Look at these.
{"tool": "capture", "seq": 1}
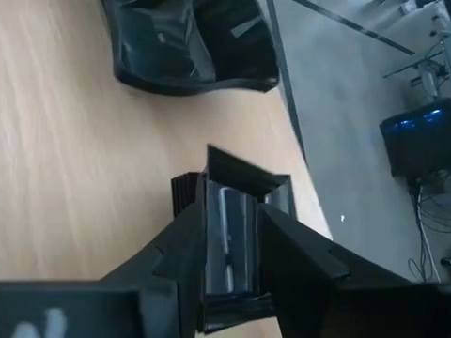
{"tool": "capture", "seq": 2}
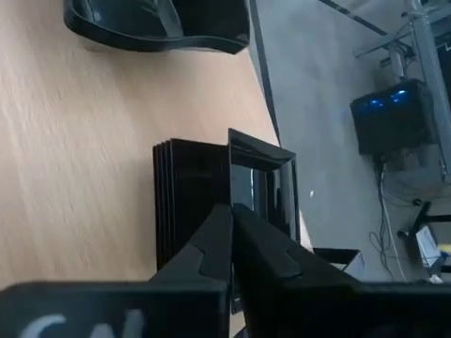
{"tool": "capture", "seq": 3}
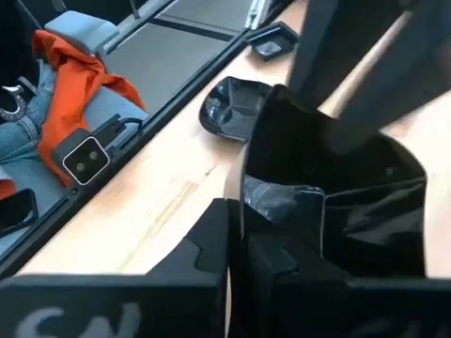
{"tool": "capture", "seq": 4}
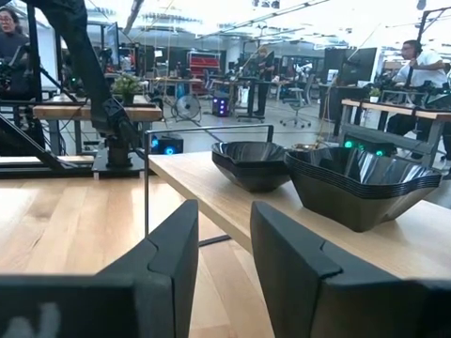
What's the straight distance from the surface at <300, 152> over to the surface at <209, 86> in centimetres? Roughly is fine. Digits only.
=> 425
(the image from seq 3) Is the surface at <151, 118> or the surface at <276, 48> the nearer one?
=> surface at <151, 118>
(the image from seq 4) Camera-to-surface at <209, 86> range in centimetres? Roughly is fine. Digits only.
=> 436
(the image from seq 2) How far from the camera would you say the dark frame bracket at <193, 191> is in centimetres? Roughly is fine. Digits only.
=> 13
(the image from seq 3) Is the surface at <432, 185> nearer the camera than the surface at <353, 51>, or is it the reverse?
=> surface at <353, 51>
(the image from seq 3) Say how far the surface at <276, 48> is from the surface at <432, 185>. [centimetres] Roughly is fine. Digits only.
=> 27
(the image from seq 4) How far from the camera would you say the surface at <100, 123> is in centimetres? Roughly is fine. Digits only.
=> 66
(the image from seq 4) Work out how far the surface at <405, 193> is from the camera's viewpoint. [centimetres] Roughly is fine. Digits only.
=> 23
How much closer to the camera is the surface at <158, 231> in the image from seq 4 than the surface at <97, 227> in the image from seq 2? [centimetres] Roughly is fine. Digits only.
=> 4
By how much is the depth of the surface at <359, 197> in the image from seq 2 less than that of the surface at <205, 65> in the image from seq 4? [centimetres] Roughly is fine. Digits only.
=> 178
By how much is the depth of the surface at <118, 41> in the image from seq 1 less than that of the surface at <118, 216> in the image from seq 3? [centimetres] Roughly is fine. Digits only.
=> 17
